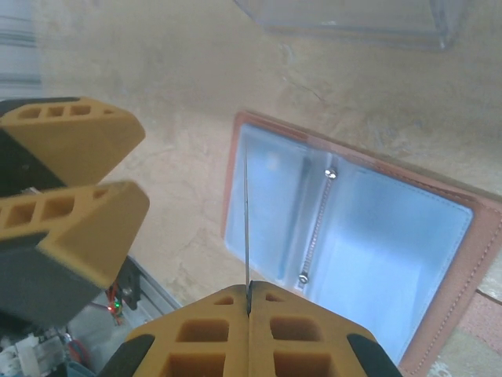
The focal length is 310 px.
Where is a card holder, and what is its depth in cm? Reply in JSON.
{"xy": [351, 233], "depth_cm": 16.9}
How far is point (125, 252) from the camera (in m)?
0.125
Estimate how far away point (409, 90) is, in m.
0.140
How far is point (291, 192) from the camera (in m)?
0.189
